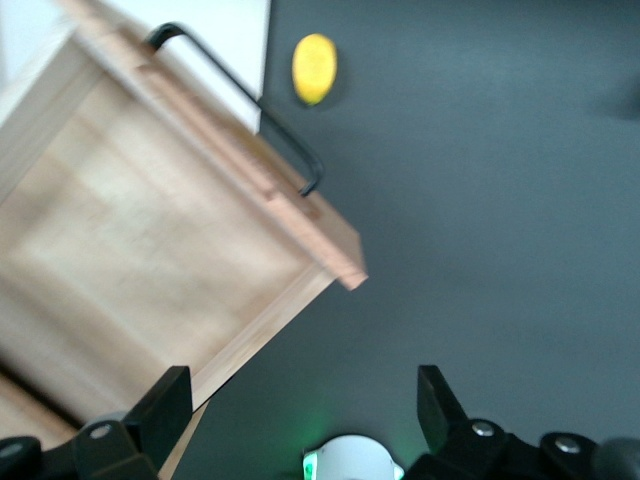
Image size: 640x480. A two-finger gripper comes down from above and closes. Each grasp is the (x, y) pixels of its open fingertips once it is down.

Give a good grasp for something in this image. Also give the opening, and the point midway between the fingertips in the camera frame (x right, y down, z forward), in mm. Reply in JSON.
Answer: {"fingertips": [[289, 71], [342, 71]], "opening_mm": 71, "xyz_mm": [-12, -225, 511]}

